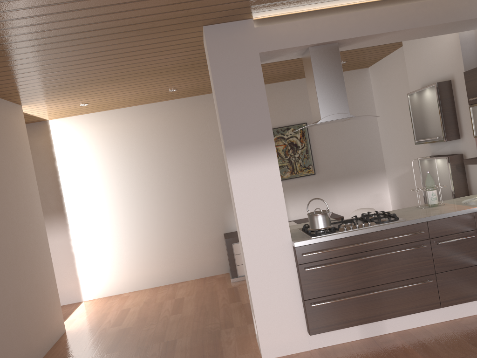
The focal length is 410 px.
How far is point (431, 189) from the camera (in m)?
3.683
